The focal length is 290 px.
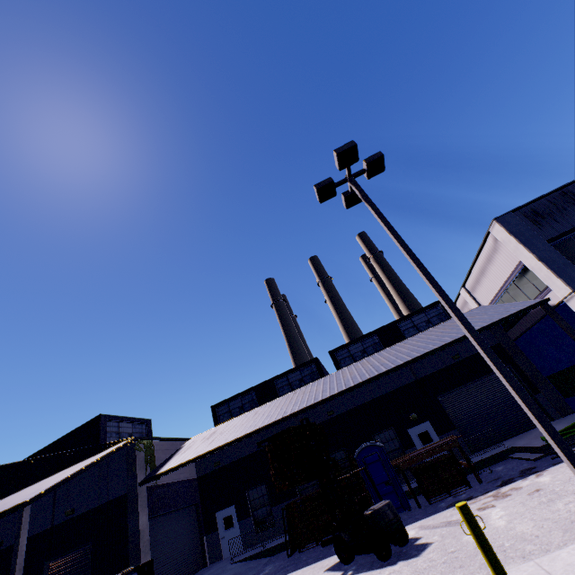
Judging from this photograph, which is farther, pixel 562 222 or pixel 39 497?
pixel 562 222

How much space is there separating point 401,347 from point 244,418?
472 inches

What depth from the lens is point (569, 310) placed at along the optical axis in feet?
45.8

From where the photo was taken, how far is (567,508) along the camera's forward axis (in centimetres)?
681

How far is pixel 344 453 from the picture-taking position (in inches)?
761

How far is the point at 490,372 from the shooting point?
18.8 meters

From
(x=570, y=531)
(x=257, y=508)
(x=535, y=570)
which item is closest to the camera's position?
(x=535, y=570)

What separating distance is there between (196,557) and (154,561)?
3.79 metres

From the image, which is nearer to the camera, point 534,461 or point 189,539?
point 534,461

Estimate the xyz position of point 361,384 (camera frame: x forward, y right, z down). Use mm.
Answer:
(15109, 3895, 5076)

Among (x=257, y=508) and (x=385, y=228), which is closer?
(x=385, y=228)

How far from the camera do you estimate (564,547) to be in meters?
5.36

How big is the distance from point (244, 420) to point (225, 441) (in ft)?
10.8

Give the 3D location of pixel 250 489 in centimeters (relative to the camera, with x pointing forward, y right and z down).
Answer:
(2000, -259, 1403)

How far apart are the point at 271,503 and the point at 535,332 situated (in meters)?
19.7

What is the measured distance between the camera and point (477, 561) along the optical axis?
6.19m

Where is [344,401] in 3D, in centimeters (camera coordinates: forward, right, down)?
(2066, 410, 817)

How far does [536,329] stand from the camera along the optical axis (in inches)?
661

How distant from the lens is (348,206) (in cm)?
1052

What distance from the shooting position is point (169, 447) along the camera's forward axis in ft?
65.7

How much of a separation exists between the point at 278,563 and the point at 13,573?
10.1 m

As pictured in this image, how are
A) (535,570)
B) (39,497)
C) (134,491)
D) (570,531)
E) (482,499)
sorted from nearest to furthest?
(535,570), (570,531), (482,499), (39,497), (134,491)

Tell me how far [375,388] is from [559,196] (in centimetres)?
1551
